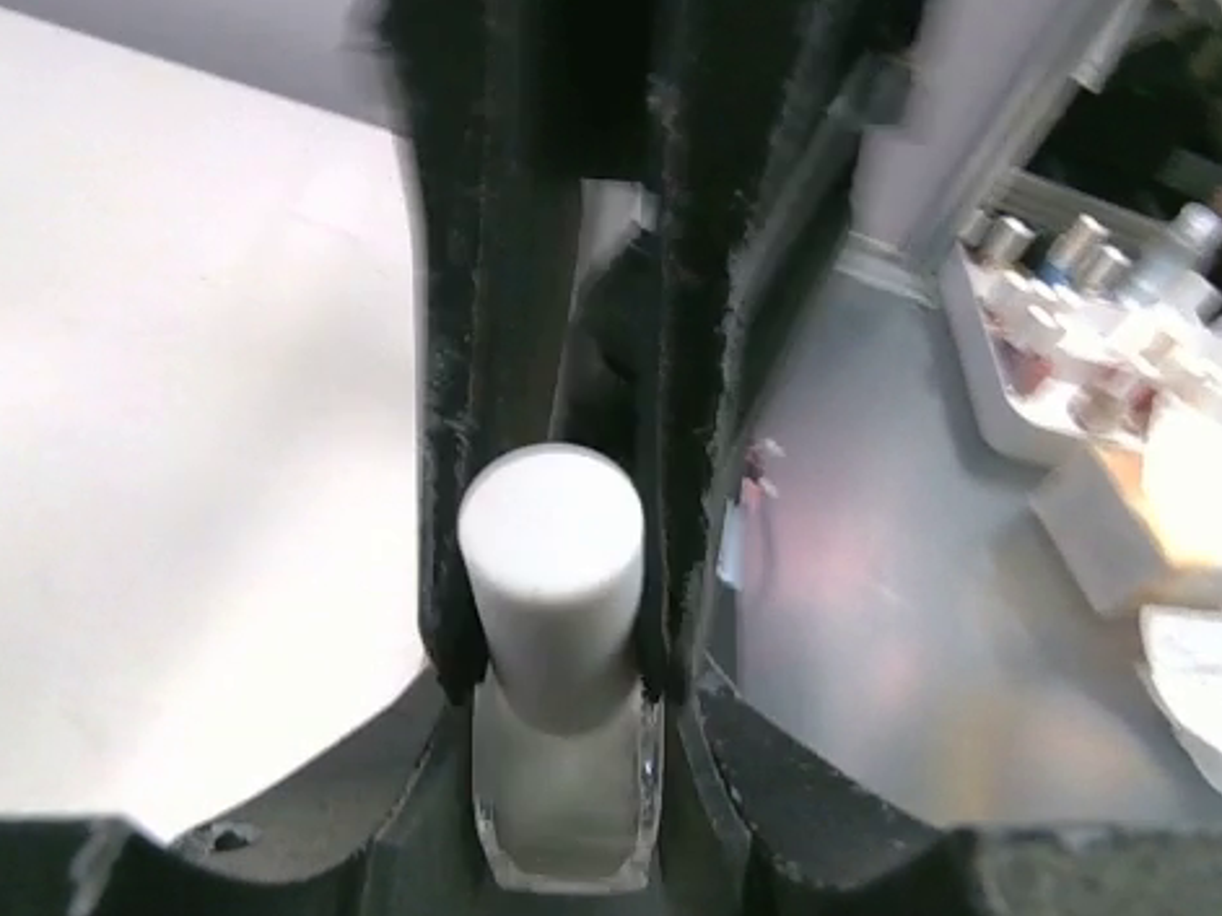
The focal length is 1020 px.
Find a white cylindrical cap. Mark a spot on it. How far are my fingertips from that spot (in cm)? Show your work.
Where the fingertips would meet: pixel (572, 641), depth ≈ 14.9 cm
White cylindrical cap: pixel (553, 515), depth ≈ 9.4 cm
Ahead = object depth - fingertip depth = 9.4 - 14.9 = -5.5 cm
Right of the fingertips ≈ -0.1 cm
Down from the fingertips ≈ -1.8 cm
Straight-line distance = √(ahead² + right² + down²) = √((-5.5)² + (-0.1)² + (-1.8)²) = 5.8 cm
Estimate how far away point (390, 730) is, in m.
0.102
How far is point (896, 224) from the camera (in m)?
0.863
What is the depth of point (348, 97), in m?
0.810
